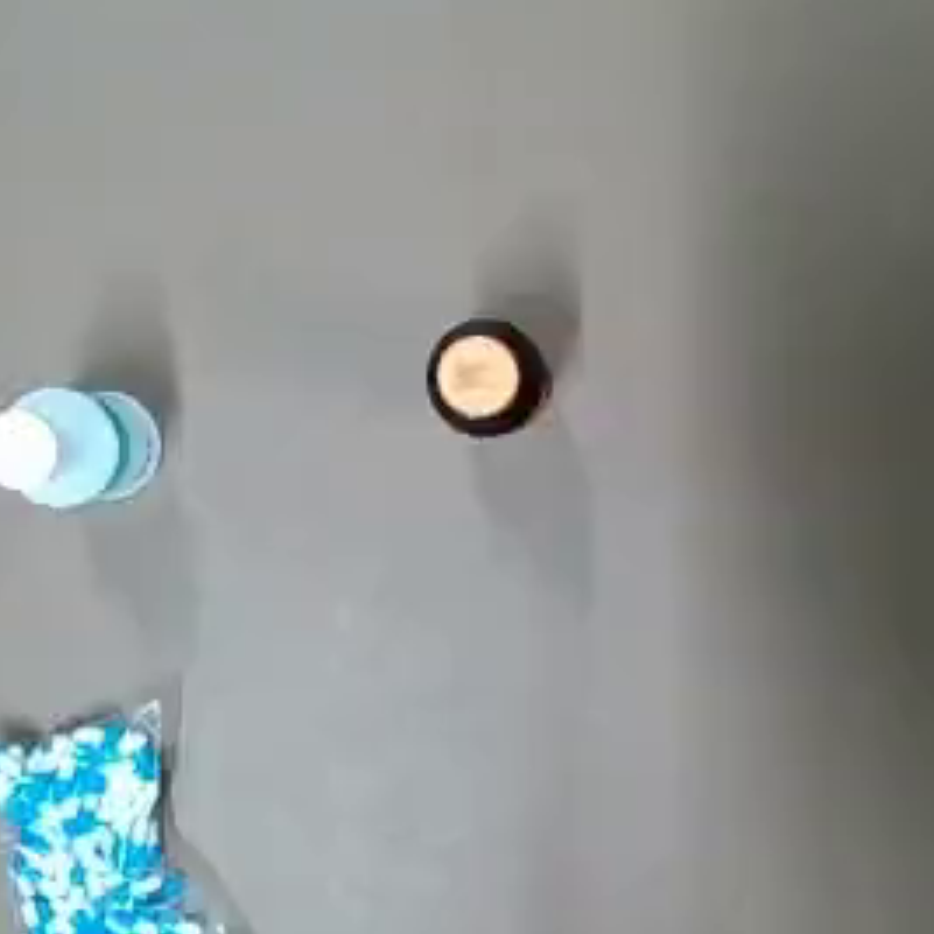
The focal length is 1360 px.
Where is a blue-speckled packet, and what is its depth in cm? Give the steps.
Position in the image: (113, 921)
Edges: (12, 892), (173, 844)
Apparent size = √((173 - 12)² + (892 - 844)²) = 168 px
Physical size ≈ 7.5 cm
Depth = focal length · physical size / apparent size = 1360 · 7.5 / 168 = 60.7 cm
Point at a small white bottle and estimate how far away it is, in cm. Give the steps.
Position in the image: (68, 449)
Edges: (69, 390), (69, 505)
Apparent size = 505 - 390 = 115 px
Physical size ≈ 4.4 cm
Depth = focal length · physical size / apparent size = 1360 · 4.4 / 115 = 52.0 cm
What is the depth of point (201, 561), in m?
0.59
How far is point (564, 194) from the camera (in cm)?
56.9
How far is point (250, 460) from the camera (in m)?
0.59
